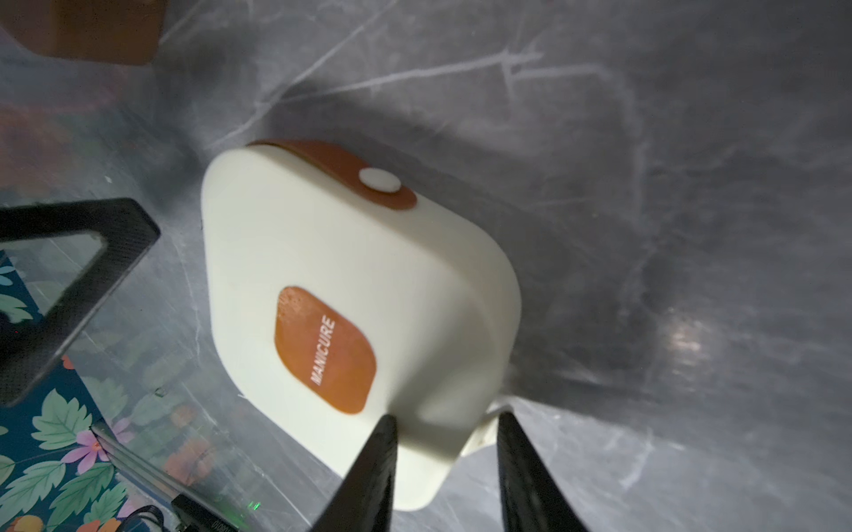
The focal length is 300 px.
* **vertical error from the gripper's centerline to the cream nail clipper case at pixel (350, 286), wrist view:** up 1.8 in
* **the cream nail clipper case lateral displacement from the jaws:** left 0.9 in
* **the cream nail clipper case z distance from camera:** 3.2 in
